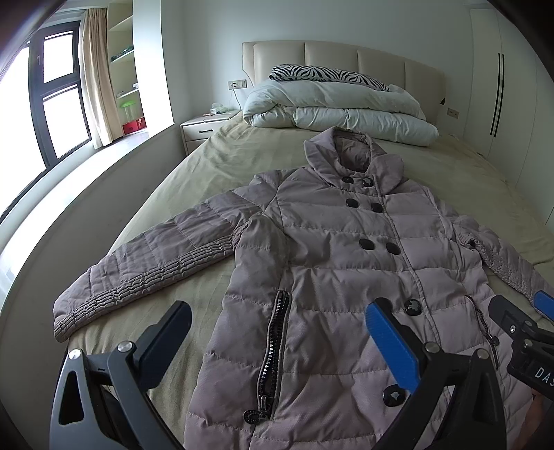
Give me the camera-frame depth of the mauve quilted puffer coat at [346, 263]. approx. 8.9 in
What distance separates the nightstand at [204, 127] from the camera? approx. 58.0 in
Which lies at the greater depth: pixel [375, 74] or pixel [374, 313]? pixel [375, 74]
